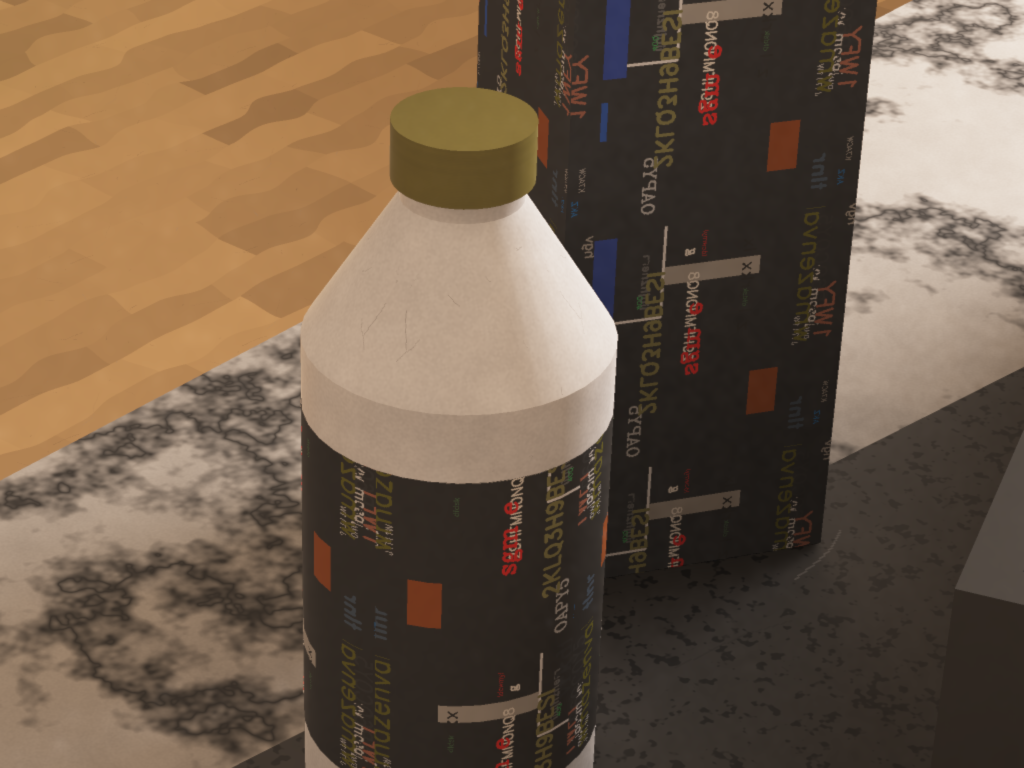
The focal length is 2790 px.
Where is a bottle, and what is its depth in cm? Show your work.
Pixel: (455, 464)
Edge pixels: (301, 427), (612, 427)
Span in pixels = 612 − 301 = 311 px
True span ≈ 6.6 cm
Depth = focal length × true span ÷ span in pixels = 2790 × 6.6 ÷ 311 = 59.2 cm
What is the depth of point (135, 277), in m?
2.49
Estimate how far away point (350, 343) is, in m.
0.57
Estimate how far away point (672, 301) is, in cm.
67.4
